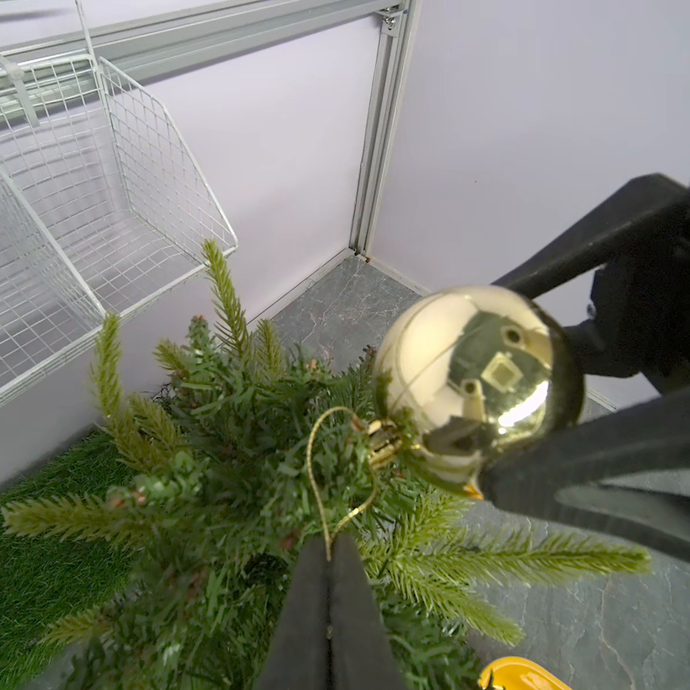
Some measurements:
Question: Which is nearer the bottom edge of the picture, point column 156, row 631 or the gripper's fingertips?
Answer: Point column 156, row 631 is closer to the bottom edge than the gripper's fingertips.

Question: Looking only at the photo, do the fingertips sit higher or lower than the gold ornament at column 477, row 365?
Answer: In the photo, the fingertips appear lower than the gold ornament at column 477, row 365.

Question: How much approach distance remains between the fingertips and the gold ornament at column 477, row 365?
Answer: 1.6 cm ahead.

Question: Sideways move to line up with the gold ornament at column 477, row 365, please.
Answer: Close to 3.7 cm right.

